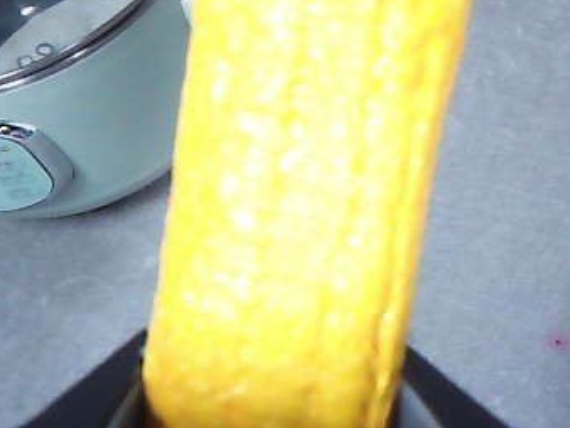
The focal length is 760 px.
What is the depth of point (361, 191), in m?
0.110
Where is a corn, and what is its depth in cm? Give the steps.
Location: (314, 157)
Opposite edges: (173, 159), (429, 194)
Size in pixels = sqrt((429 - 173)^2 + (194 - 159)^2) = 258 px
Actual size ≈ 3.9 cm
Distance from the camera = focal length * actual size / size in pixels = 760 * 3.9 / 258 = 11.5 cm
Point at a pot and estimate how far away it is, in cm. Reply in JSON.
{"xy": [2, 56], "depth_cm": 51.8}
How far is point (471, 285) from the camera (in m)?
0.412
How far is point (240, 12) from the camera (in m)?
0.108
